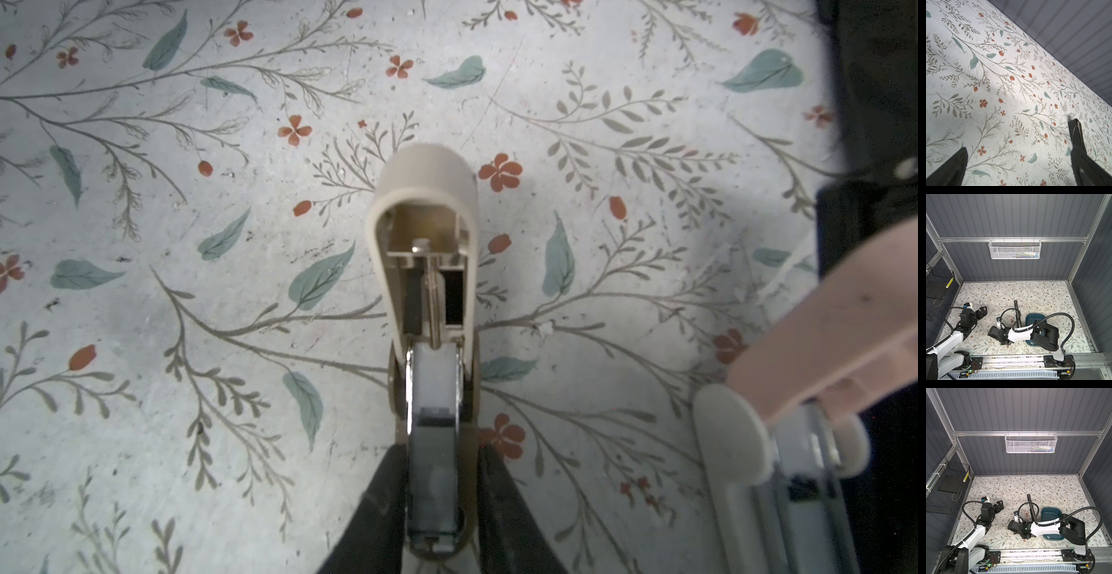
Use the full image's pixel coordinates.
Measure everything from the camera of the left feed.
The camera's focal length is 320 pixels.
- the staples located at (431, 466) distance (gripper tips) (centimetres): 1
